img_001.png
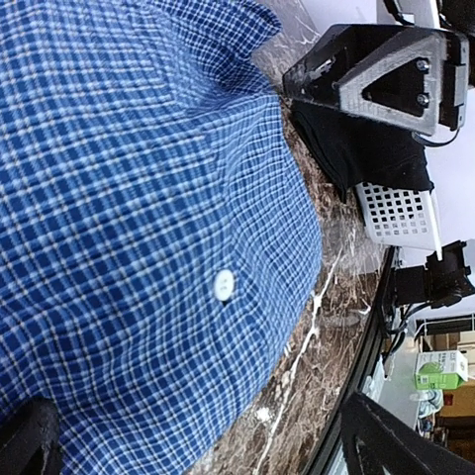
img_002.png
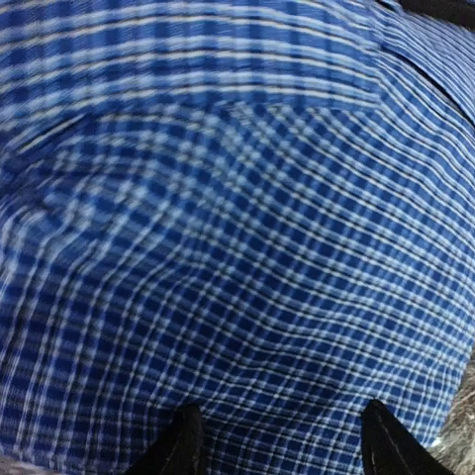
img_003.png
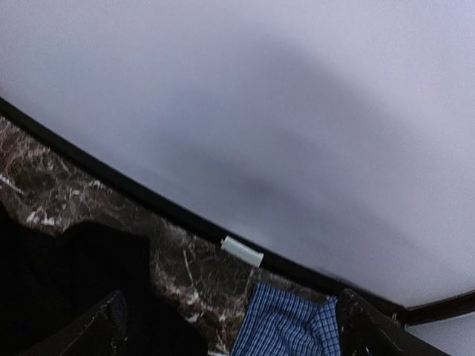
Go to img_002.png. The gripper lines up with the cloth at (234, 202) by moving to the left.
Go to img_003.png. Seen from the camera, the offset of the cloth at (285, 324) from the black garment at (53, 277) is 27.6 cm to the right, 5.9 cm down and 3.3 cm forward.
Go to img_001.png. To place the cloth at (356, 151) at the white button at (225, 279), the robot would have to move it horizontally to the left in the image.
